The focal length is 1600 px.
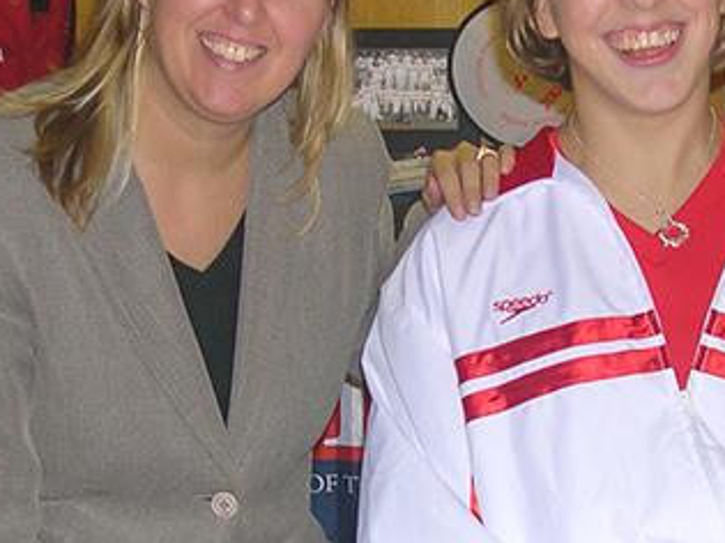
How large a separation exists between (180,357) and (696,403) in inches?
21.5

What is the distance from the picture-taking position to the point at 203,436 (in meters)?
1.74

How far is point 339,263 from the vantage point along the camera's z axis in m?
1.86

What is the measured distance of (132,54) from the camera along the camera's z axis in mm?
1818

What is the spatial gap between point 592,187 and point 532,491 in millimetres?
343

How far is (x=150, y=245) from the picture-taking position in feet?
5.71

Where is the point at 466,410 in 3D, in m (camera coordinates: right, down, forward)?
(0.11, 0.14, 1.65)

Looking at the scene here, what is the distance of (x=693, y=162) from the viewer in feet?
5.88

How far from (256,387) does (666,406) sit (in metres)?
0.45

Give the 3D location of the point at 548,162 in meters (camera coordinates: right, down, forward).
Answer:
(0.21, -0.12, 1.78)

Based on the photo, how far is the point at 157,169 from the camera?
182cm

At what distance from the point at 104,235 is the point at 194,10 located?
0.26 m

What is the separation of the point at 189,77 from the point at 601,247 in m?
0.48

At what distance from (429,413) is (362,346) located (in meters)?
0.26

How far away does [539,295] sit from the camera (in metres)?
1.68

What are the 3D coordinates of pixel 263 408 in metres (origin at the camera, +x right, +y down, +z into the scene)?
(-0.11, 0.15, 1.77)

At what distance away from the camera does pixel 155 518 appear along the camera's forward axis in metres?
1.76

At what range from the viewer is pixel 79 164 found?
1732 mm
